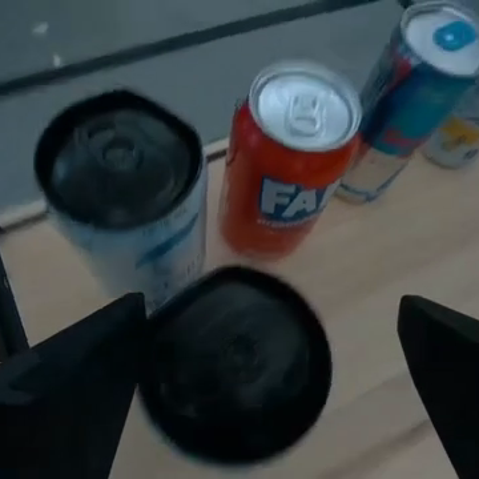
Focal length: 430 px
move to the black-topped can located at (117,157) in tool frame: 5 cm left; 3 cm up; 5 cm forward.
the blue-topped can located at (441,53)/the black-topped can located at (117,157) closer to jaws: The black-topped can.
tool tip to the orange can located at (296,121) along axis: 11 cm.
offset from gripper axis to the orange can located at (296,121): 1 cm right; 4 cm up.
